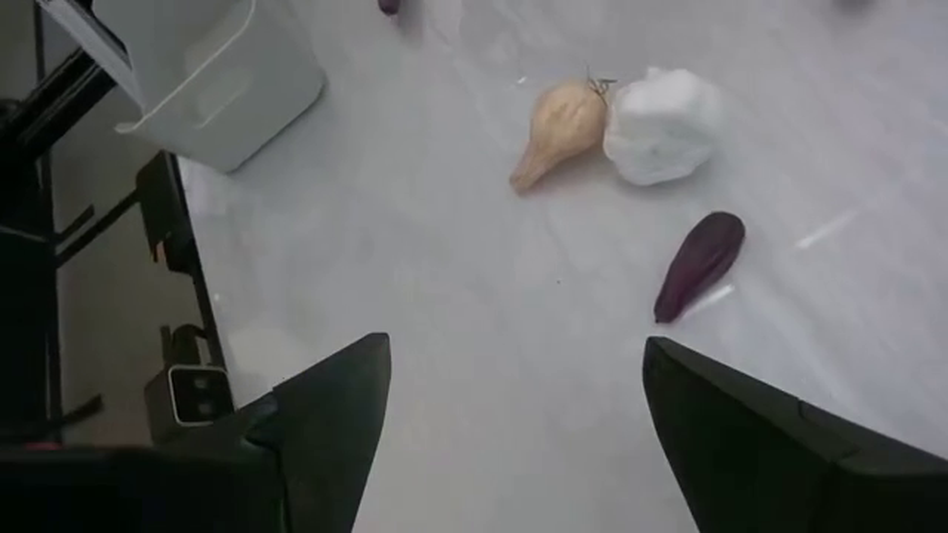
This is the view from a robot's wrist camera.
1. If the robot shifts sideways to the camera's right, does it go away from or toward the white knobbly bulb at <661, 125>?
toward
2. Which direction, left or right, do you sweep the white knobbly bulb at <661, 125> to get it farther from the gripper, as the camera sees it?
right
